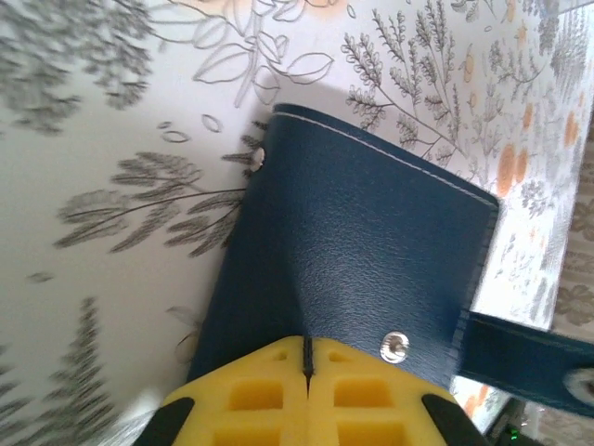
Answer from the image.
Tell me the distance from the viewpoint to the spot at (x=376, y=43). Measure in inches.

5.1

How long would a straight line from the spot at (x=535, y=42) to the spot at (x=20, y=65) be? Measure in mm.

318

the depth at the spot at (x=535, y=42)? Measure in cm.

26.4

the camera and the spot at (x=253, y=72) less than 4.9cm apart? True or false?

False

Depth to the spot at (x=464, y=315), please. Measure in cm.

11.2

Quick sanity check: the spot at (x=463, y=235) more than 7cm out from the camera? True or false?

True

